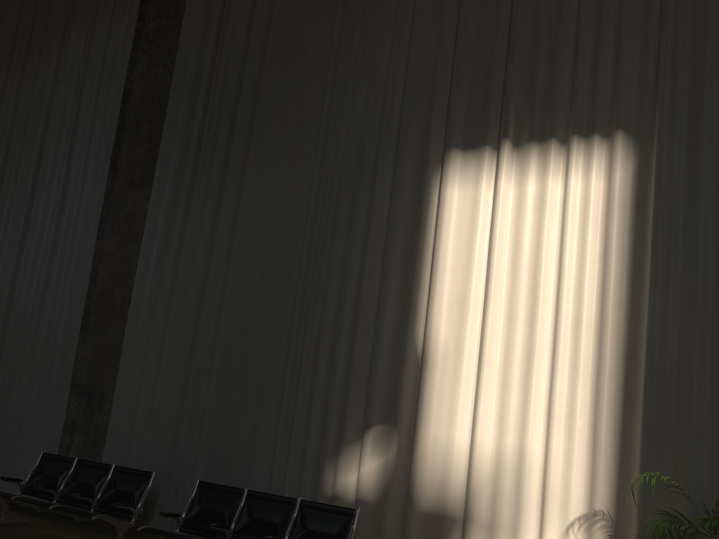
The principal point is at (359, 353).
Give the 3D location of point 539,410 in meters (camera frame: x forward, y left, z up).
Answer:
(5.51, -1.61, -0.51)

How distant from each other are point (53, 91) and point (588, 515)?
9750 mm

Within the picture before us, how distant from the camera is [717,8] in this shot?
5.40 m

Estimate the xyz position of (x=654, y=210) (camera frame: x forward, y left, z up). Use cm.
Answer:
(526, -252, 122)

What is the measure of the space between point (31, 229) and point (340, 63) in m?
5.37

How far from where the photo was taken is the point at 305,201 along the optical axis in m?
7.07

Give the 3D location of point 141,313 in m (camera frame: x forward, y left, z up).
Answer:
(7.93, 2.80, 0.51)

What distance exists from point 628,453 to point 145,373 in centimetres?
562

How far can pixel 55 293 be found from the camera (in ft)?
28.7

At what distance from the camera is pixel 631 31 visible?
224 inches

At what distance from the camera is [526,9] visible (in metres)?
6.26

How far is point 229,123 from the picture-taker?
7765 mm

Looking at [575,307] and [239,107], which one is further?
[239,107]

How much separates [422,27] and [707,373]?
464 centimetres

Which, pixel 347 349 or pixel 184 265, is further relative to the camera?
pixel 184 265

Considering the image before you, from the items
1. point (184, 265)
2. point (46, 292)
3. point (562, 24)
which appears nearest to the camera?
point (562, 24)

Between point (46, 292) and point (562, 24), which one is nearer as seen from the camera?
point (562, 24)

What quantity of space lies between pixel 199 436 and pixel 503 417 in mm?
3517

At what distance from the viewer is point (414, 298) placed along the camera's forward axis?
6190 millimetres

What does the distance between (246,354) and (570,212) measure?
3743 millimetres

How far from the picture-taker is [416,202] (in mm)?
6399

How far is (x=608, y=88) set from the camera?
5745 mm

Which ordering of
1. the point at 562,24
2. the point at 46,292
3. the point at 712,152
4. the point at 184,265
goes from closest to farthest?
the point at 712,152 < the point at 562,24 < the point at 184,265 < the point at 46,292
